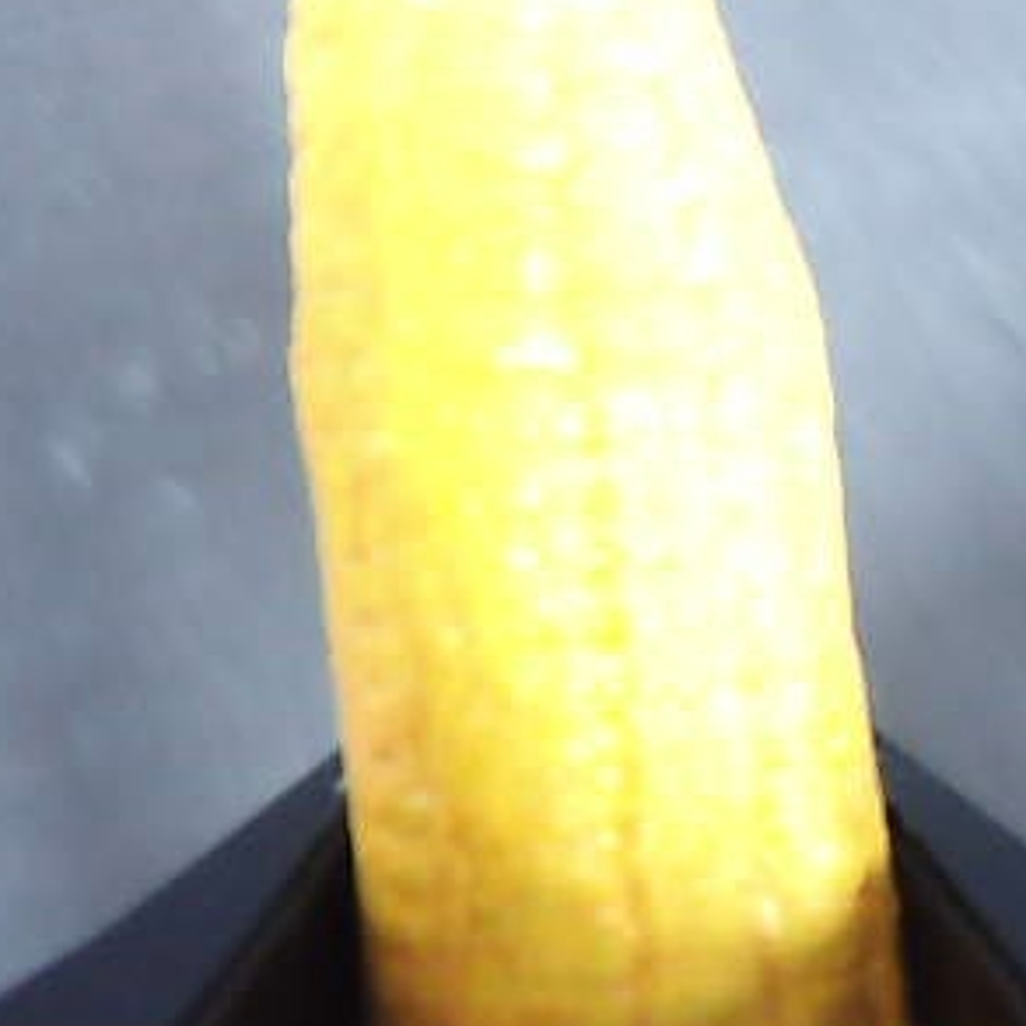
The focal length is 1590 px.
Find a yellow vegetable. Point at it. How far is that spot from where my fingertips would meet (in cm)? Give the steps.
Where the fingertips would meet: at (620, 782), depth ≈ 13.3 cm
Yellow vegetable: at (562, 362), depth ≈ 10.2 cm
Ahead = object depth − fingertip depth = 10.2 − 13.3 = -3.1 cm
Right of the fingertips ≈ -0.4 cm
Down from the fingertips ≈ -3.3 cm
Distance = √(ahead² + right² + down²) = √((-3.1)² + (-0.4)² + (-3.3)²) = 4.5 cm
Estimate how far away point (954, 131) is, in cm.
57.2
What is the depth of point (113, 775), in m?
0.42
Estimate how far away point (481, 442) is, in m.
0.10
